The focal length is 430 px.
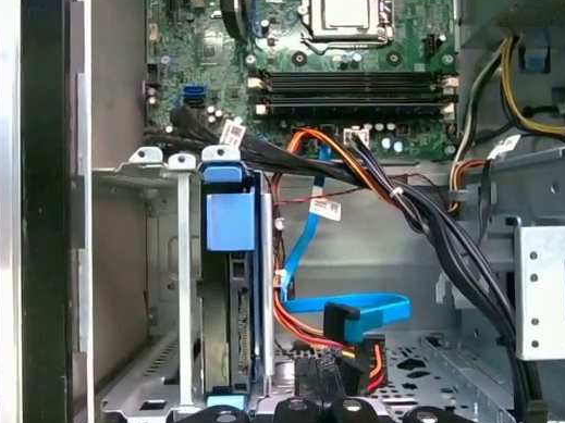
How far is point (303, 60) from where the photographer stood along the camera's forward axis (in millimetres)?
337

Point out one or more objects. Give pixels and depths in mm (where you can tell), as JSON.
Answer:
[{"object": "disk", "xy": [232, 299], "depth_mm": 201}, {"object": "cables", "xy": [363, 306]}]

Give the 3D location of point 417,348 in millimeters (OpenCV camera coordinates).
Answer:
(106, 108, 337)

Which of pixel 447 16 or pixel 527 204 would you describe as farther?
pixel 447 16

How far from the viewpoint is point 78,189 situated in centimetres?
18.5

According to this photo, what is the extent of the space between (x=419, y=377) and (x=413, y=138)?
0.581 ft

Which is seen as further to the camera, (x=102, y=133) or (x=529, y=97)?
(x=529, y=97)

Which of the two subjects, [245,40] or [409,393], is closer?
[409,393]

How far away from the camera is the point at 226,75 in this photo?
33.7 centimetres

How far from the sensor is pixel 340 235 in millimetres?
356

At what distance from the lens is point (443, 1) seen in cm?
33.9

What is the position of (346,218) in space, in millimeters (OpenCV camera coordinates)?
(53, 5, 357)

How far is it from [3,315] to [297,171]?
27.2 cm

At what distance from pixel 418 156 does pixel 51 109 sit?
0.26 meters

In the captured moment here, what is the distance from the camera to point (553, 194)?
22.0cm

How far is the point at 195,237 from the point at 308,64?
192 millimetres

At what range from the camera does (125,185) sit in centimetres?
29.0

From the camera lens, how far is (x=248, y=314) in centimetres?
20.3
